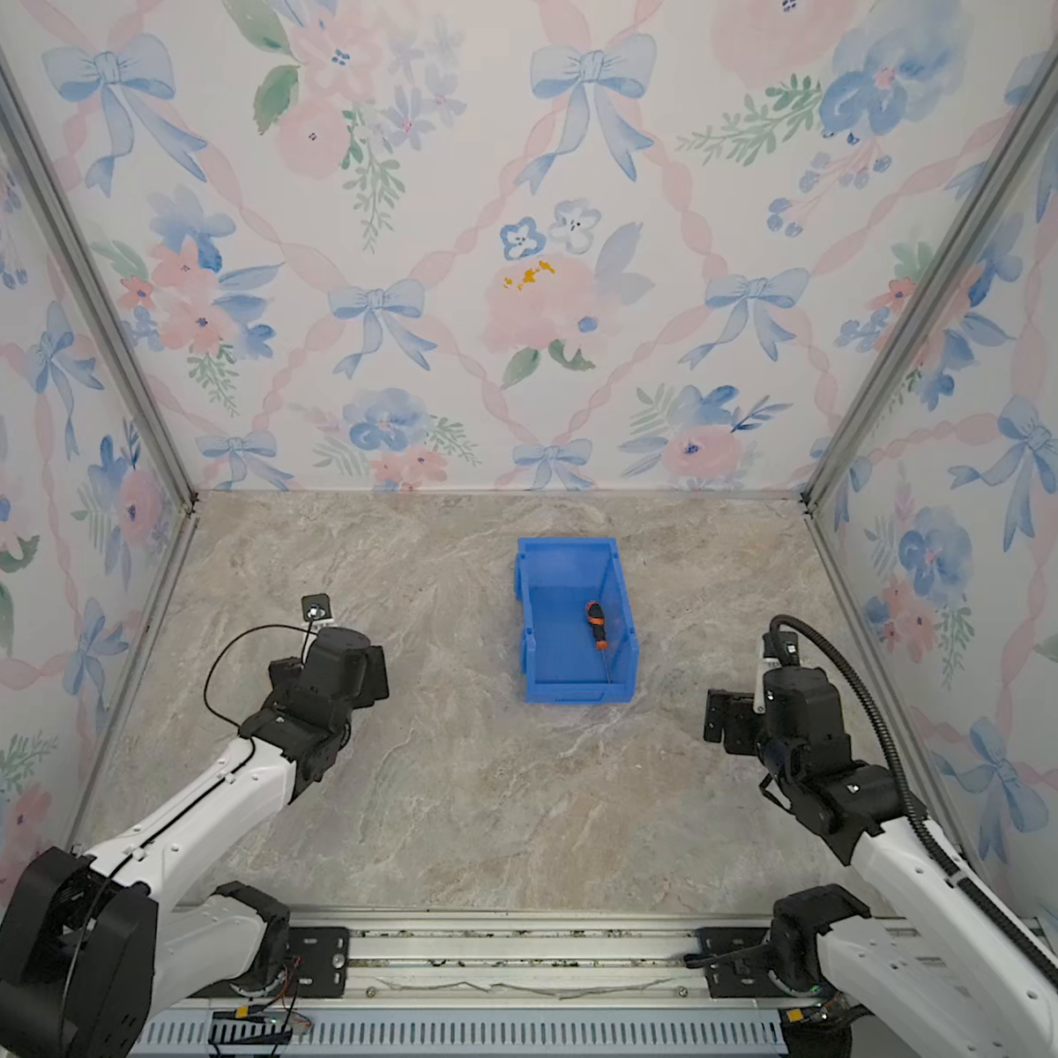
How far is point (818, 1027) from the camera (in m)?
0.73
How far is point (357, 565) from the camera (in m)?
1.13
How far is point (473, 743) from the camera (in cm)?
92.7
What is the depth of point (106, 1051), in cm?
41.6
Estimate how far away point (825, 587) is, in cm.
110.0
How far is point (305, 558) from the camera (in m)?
1.13
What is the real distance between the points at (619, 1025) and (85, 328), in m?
1.13
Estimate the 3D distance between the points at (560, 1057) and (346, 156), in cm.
107.9
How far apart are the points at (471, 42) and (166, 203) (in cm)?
43.2
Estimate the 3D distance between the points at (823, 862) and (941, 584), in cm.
43.6
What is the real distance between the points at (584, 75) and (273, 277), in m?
0.48
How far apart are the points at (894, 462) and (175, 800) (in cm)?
111.0
